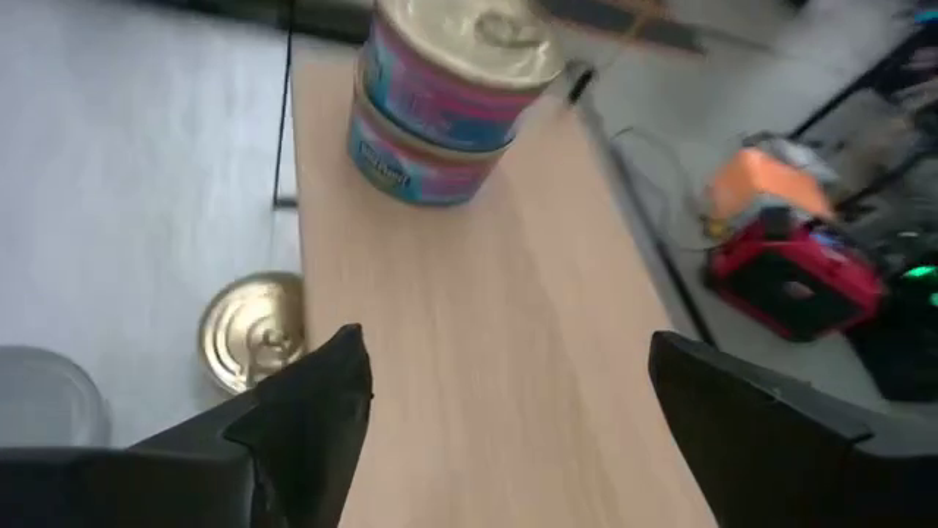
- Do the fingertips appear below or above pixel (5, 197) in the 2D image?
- below
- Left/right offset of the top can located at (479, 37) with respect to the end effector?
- 0.009 meters left
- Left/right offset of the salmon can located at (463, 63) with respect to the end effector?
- 0.016 meters left
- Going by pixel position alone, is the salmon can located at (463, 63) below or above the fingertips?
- above
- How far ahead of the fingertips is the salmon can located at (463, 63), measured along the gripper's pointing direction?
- ~0.106 meters
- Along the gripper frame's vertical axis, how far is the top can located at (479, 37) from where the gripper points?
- 0.076 meters up
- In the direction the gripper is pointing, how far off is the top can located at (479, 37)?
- ~0.125 meters
